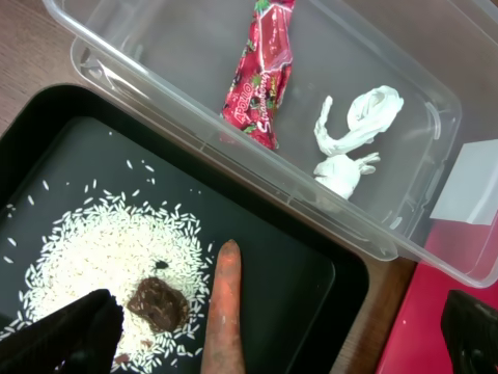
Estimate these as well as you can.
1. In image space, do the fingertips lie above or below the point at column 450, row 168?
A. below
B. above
A
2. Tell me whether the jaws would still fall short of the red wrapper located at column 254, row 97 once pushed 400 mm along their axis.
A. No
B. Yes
A
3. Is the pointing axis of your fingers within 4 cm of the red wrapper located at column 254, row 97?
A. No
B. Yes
B
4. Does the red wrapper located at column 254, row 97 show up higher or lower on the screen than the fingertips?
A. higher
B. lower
A
